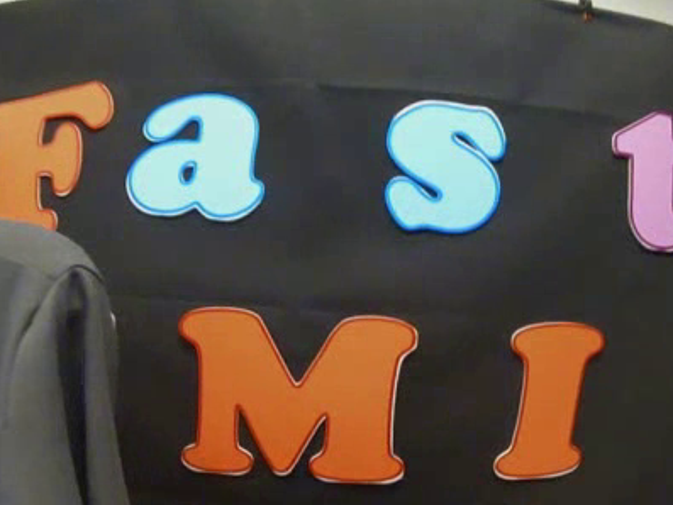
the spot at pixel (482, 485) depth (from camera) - 881 mm.
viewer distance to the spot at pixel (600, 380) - 898 mm.
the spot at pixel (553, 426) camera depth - 891 mm.
